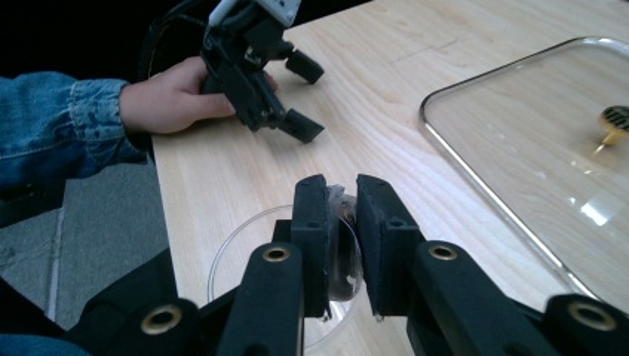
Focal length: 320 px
How far off is the point at <370, 172> from whoever took this picture (mm)? Digits only.
=> 289
Need depth of the point at <364, 152> from the camera. In mm, please. Digits only.
=> 304
Check whether the point at <273, 120> lies at a greater depth than the point at <591, 288>.
=> yes
How far are the point at <125, 229> and the point at <364, 152> from each other (mm)? Digits only.
=> 1113
Please determine whether the point at <516, 126> is closer to the camera than the point at <100, 184>.
=> yes
Distance of the point at <125, 229> from the lens (mm)? Digits only.
=> 1133
what is distance between the point at <100, 184> and the point at <591, 288>
In mm, please. Digits only.
=> 1489
